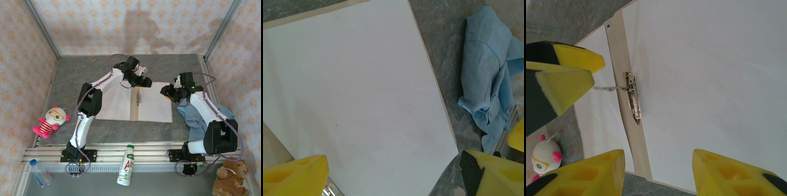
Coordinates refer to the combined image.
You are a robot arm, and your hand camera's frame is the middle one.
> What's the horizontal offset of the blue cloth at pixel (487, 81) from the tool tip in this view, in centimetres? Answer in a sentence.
In the left-right direction, the blue cloth at pixel (487, 81) is displaced from the claw by 17 centimetres right.
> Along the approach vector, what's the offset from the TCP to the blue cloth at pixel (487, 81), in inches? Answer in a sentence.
Counting only the direction the gripper points, the blue cloth at pixel (487, 81) is ahead of the jaw tips by 8 inches.
